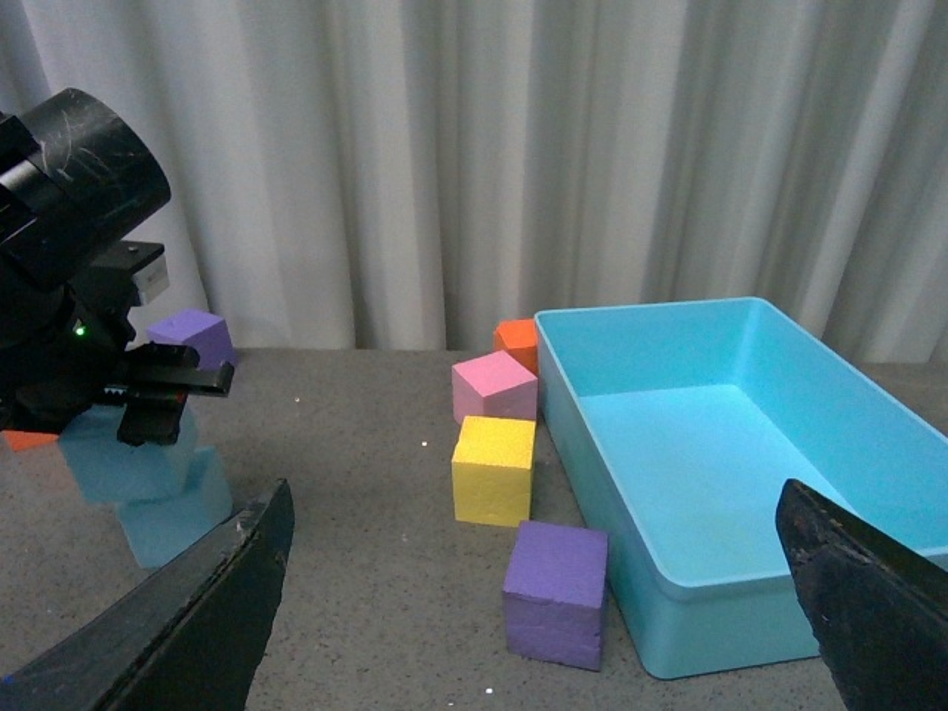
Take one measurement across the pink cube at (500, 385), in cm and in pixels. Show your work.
Physical span ≈ 7.7 cm
Edge pixels: (454, 388), (537, 384)
Span in the image = √((537 - 454)² + (388 - 384)²) = 83 px
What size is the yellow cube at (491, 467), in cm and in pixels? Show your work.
Physical span ≈ 8.1 cm
Edge pixels: (488, 523), (495, 418)
Span in the image = √((495 - 488)² + (523 - 418)²) = 105 px
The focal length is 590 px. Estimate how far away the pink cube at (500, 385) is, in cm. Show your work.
Depth = focal length × physical span / span in the image = 590 × 7.7 / 83 = 54.7 cm
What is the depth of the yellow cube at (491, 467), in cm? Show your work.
Depth = focal length × physical span / span in the image = 590 × 8.1 / 105 = 45.5 cm
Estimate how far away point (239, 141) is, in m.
0.600
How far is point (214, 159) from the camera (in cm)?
62.5
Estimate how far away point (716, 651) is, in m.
0.338
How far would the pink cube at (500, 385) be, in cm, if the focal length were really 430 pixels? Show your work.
Depth = focal length × physical span / span in the image = 430 × 7.7 / 83 = 39.9 cm
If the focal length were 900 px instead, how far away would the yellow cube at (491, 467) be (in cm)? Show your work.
Depth = focal length × physical span / span in the image = 900 × 8.1 / 105 = 69.4 cm
